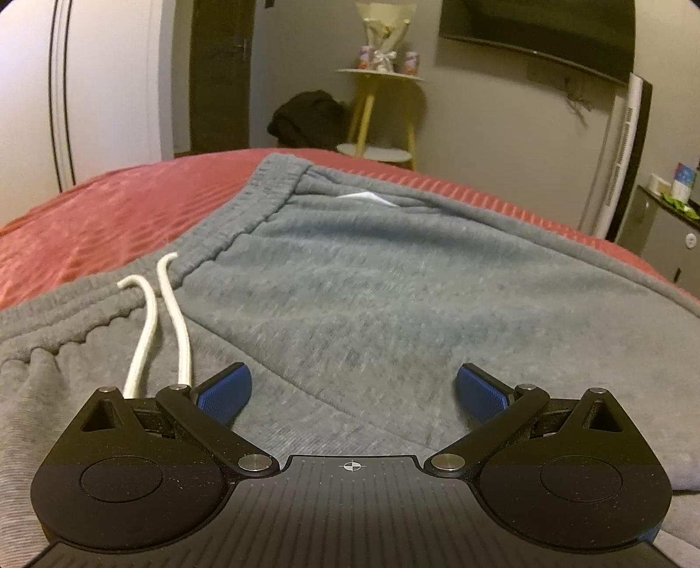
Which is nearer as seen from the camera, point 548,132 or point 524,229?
point 524,229

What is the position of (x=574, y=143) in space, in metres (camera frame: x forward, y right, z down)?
(1.202, 1.080, -0.710)

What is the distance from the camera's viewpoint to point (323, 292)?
7.20 inches

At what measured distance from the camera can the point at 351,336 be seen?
0.517ft

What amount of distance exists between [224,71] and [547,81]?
2367 millimetres

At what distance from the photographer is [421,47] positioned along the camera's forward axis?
1374mm

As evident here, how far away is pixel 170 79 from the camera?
1.04 meters

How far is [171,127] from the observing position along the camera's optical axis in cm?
117.0

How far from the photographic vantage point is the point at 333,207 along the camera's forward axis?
0.26m

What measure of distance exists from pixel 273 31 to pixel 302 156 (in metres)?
2.11

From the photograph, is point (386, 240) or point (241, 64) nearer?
point (386, 240)

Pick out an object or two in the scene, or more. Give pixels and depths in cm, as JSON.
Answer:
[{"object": "elastic waistband", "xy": [245, 227], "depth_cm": 23.2}, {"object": "yellow-legged side table", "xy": [380, 114], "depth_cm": 165.9}, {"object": "grey sweatpants", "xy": [372, 297], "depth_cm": 18.2}]

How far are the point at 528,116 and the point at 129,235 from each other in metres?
1.69

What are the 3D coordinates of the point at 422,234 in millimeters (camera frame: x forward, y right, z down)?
(247, 55, -42)

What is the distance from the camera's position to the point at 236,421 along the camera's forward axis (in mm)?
119

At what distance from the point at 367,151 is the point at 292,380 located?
5.237ft

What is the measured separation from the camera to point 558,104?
1.16m
